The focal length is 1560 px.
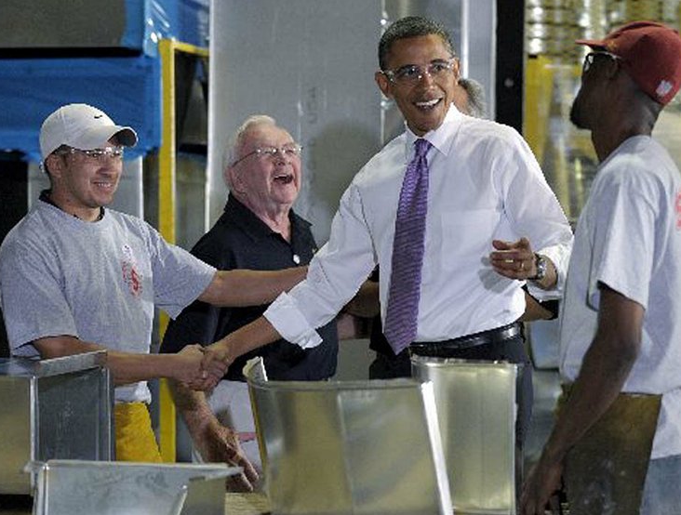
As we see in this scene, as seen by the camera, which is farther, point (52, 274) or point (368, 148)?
point (368, 148)

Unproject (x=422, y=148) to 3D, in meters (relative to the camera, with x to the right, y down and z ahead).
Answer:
(0.19, -0.25, 3.59)

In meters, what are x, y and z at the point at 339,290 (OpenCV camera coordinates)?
(0.00, 0.08, 3.65)

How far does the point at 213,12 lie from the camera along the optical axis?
211 inches

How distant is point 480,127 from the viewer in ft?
11.8

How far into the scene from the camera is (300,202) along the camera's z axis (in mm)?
5350

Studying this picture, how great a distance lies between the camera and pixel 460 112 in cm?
374

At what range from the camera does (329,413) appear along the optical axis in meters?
2.50

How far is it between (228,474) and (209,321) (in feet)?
5.76

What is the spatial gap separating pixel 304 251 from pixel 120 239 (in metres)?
0.74

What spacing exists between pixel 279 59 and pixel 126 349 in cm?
186

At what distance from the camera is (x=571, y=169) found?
17.0ft

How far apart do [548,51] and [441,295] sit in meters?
2.08

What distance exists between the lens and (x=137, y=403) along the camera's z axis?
147 inches

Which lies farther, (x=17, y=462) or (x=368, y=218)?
(x=368, y=218)

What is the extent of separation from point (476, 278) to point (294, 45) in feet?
6.61

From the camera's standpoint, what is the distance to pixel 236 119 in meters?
5.33

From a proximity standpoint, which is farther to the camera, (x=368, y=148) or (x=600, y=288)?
(x=368, y=148)

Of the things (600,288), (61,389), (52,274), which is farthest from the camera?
(52,274)

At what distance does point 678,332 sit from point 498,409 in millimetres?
333

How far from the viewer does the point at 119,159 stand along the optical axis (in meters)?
3.84

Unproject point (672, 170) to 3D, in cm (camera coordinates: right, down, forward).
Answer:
(53, -14, 250)

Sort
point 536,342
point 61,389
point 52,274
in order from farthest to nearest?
point 536,342 > point 52,274 > point 61,389
